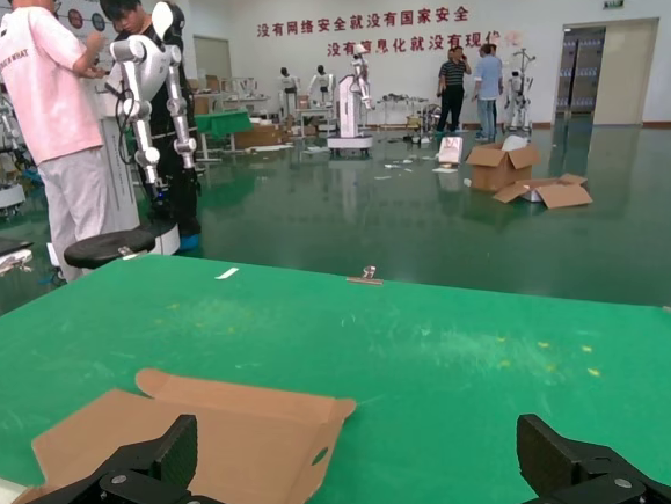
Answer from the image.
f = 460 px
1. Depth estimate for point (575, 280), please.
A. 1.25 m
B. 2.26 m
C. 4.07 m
B. 2.26 m
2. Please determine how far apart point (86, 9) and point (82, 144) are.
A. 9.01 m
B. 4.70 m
B. 4.70 m
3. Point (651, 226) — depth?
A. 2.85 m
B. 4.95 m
A. 2.85 m
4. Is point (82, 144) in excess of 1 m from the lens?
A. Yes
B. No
A. Yes
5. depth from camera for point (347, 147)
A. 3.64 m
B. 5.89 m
B. 5.89 m
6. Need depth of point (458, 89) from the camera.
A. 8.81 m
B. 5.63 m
B. 5.63 m
